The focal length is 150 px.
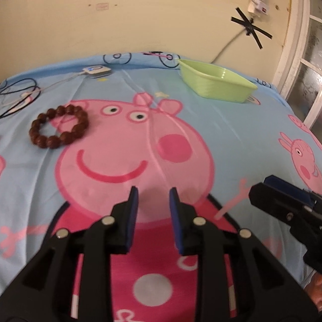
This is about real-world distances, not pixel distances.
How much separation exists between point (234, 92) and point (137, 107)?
0.217m

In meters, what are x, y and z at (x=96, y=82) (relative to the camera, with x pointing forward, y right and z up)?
(0.290, -0.144, 0.178)

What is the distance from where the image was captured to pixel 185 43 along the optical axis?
1.251 feet

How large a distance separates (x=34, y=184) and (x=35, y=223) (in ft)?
0.142

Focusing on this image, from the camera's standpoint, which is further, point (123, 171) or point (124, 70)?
point (124, 70)

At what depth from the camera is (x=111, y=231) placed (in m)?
0.072

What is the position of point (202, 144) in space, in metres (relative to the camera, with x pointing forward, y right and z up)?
(0.190, 0.053, 0.021)

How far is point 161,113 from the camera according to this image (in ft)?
0.738

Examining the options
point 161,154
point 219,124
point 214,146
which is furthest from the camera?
point 219,124

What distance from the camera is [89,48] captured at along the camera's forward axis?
1.071 feet

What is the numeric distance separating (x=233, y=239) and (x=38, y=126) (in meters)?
0.254

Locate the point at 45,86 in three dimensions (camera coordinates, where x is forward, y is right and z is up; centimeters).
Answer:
(27.2, -29.6, 19.2)

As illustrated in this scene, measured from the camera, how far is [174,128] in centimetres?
20.4

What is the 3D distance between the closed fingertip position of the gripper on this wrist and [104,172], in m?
0.053

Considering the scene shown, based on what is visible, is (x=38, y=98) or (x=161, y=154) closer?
(x=161, y=154)

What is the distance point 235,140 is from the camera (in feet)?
0.681

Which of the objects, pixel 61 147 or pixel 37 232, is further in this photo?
pixel 61 147

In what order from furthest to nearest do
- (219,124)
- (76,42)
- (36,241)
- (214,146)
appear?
(76,42)
(219,124)
(214,146)
(36,241)

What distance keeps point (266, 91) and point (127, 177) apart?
0.624m

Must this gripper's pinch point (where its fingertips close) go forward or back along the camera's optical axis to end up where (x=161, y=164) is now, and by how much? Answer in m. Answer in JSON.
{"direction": "forward", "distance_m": 0.028}

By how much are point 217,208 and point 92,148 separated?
146 mm

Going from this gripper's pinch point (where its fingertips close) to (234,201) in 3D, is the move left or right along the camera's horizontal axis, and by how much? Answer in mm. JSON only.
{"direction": "right", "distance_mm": 84}

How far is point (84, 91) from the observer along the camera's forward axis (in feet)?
0.823

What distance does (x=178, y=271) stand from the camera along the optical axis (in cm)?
9.4

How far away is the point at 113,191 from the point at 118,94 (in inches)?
7.65

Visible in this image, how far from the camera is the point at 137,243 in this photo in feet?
0.345

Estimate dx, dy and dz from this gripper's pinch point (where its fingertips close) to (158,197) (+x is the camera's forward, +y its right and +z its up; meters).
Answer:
(0.003, 0.006, -0.001)
